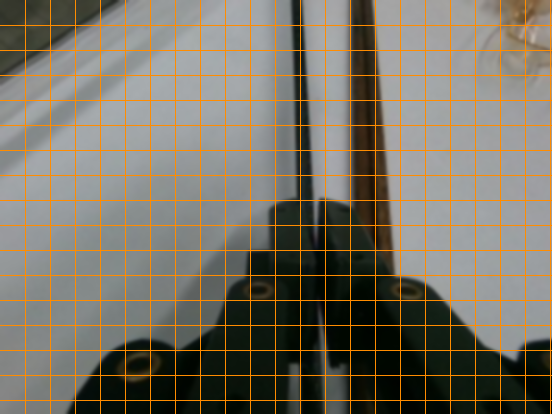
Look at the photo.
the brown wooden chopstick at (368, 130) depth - 5.8 inches
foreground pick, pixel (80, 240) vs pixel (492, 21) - pixel (80, 240)
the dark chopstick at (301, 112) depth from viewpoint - 5.8 inches
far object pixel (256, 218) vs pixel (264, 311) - pixel (256, 218)
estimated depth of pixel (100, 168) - 5.2 inches
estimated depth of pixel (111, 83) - 5.8 inches
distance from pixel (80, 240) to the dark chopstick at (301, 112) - 3.6 inches
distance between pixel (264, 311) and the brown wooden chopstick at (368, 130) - 4.1 inches
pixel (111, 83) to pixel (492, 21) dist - 7.2 inches
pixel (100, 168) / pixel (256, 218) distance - 2.3 inches
